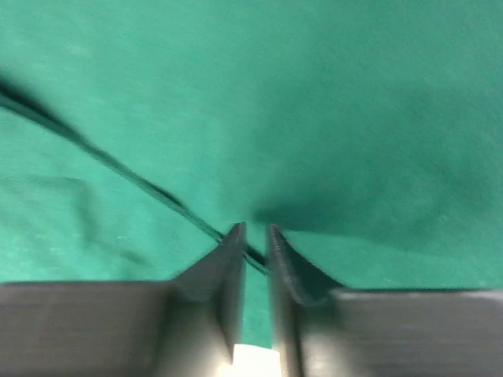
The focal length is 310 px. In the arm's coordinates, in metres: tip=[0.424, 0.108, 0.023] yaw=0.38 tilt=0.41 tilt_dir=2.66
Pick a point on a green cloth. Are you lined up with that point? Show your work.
Green cloth: pixel (339, 121)
Where the gripper would land: (260, 218)
Offset right in the picture ≈ 0.032 m
Offset up in the picture ≈ 0.055 m
Picture right, in the arm's axes = (cos(yaw), sin(yaw)) = (cos(0.38), sin(0.38)) = (0.929, 0.371)
Picture up, in the arm's axes = (-sin(yaw), cos(yaw)) = (-0.371, 0.929)
Move = offset right * picture right + offset up * picture up = 0.032 * (0.929, 0.371) + 0.055 * (-0.371, 0.929) = (0.009, 0.063) m
Target = tip + move = (0.424, 0.108) + (0.009, 0.063) = (0.433, 0.171) m
Distance to move = sqrt(0.009^2 + 0.063^2) = 0.064 m
Lined up (within 0.02 m)? 0.064 >= 0.02, so no
